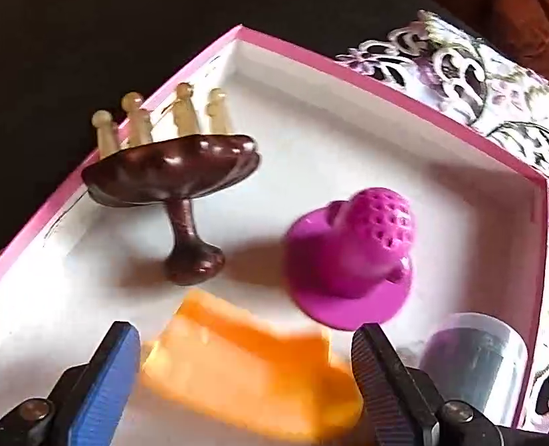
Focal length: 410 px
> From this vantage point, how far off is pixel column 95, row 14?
The depth is 24.8 centimetres.
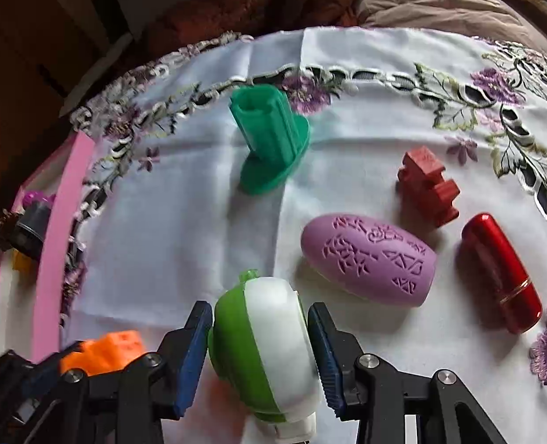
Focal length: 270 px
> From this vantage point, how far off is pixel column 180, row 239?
The depth is 18.4 centimetres.
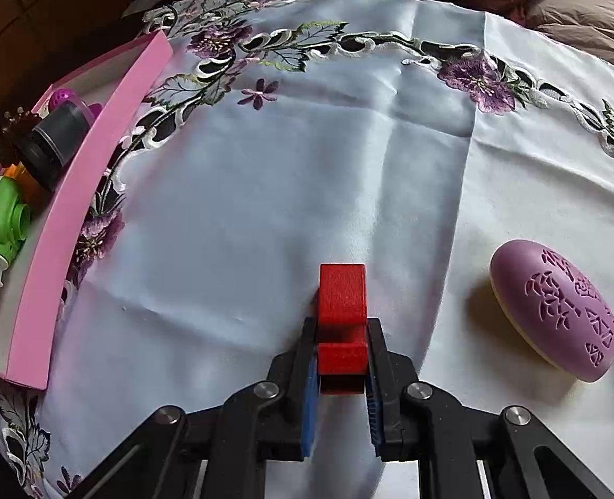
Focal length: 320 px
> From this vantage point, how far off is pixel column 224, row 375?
The depth is 12.5 centimetres.
